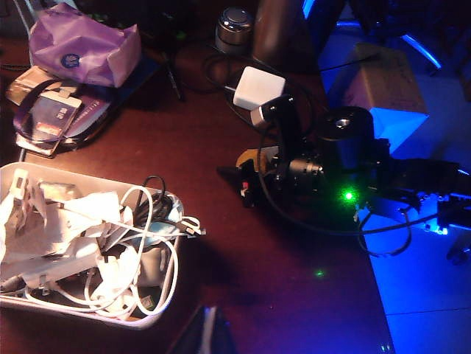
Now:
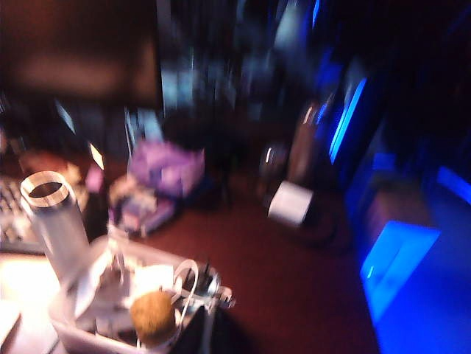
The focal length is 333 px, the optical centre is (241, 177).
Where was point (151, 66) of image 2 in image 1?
out of view
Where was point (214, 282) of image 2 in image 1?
[175, 210]
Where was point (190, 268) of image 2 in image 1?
[140, 194]
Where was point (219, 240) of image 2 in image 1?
[174, 146]
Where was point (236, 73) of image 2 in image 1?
out of view
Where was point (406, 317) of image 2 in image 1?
hidden
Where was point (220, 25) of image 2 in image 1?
out of view
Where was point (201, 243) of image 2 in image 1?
[150, 151]
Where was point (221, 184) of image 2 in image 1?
[167, 69]
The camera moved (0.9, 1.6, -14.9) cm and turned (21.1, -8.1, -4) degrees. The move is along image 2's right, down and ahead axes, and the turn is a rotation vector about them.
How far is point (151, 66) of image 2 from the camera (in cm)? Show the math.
Match in image 1: out of view, so can't triangulate
Depth by eye ≈ 66.1 cm
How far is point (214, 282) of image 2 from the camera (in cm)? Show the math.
Match in image 1: (175, 210)
Lens distortion: small
Without the rotation = (175, 210) rotated by (-21.1, 8.1, 4) degrees = (212, 339)
Shift in y = 339 - 282 = 57 px
Pixels from centre = 339 - 177 = 162 px
Depth = (focal length × move down - pixels from centre × move ahead) / shift = (333 × 1.6 - 162 × (-14.9)) / 57 = (532.8 - (-2413.8)) / 57 = 2946.6 / 57 = 51.7 cm
